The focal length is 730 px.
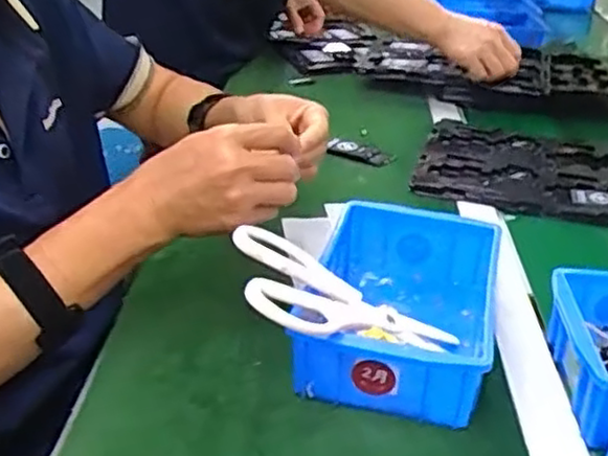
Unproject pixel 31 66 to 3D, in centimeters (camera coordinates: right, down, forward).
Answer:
(-25.7, -15.3, 70.8)

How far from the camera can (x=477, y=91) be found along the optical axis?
1073 mm

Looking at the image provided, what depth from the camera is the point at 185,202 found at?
50.3 centimetres

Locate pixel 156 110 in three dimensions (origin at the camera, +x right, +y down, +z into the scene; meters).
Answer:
(-0.170, -0.135, 0.857)

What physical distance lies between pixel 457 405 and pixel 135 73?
1.762 feet

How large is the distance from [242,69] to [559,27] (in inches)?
34.95

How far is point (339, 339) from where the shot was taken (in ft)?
1.51

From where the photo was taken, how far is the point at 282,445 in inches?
18.39

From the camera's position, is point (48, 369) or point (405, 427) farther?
point (48, 369)

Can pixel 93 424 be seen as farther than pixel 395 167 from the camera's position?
No

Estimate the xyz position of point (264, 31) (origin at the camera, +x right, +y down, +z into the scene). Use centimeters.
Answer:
(-7.3, -36.0, 136.3)

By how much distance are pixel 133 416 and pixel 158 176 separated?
16.2cm

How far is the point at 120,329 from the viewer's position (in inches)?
22.59

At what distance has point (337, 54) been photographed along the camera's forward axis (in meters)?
1.28

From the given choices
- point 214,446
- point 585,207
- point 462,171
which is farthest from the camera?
point 462,171

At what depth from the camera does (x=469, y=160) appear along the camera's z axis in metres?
0.89

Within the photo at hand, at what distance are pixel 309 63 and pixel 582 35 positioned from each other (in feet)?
2.71

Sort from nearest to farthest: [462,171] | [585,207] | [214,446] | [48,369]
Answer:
[214,446] < [48,369] < [585,207] < [462,171]

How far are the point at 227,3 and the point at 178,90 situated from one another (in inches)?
15.58

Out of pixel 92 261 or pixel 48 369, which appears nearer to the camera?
pixel 92 261

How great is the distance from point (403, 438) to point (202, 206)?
205mm

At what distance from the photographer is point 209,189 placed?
0.50 meters

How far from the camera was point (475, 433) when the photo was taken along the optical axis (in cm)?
47.7
